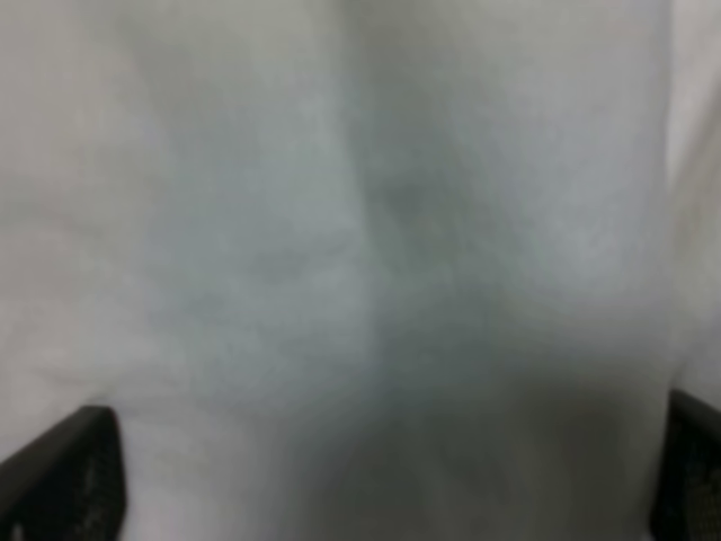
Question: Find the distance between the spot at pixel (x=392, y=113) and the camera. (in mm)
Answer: 107

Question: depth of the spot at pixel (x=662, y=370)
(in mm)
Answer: 118

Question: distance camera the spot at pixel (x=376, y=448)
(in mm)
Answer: 121

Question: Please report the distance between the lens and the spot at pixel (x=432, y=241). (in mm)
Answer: 113

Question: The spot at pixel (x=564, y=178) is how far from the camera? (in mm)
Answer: 109

